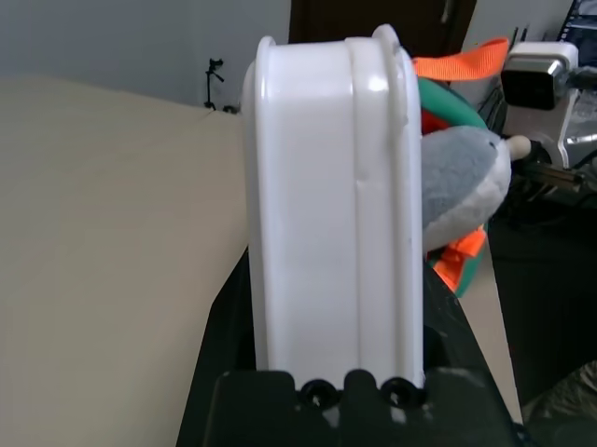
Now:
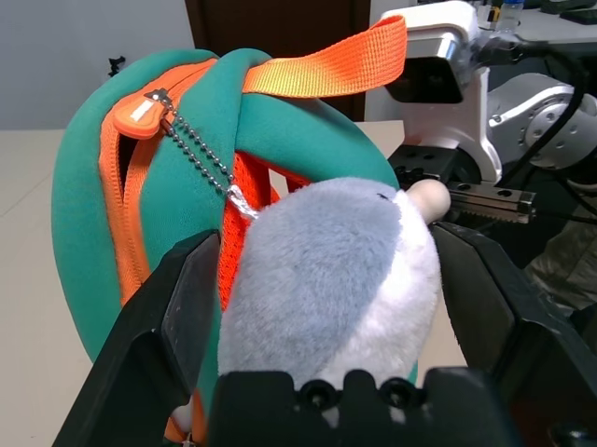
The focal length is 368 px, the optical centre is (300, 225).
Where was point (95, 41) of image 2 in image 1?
[202, 44]
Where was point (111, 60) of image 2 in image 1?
[211, 61]
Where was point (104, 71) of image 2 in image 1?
[204, 69]
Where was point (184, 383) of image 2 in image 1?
on the gripper
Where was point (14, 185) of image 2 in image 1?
[156, 131]
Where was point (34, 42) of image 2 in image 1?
[156, 34]
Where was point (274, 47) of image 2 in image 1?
hidden
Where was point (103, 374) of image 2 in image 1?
on the gripper
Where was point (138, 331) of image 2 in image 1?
on the gripper
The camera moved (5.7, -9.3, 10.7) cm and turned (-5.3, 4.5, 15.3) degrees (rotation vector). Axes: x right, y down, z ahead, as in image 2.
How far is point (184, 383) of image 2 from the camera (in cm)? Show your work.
Same point in image 1: it moves with the camera, so can't triangulate
Estimated depth ≈ 8.4 cm
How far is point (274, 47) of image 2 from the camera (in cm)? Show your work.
Same point in image 1: hidden, so can't triangulate
Estimated depth ≈ 212.0 cm
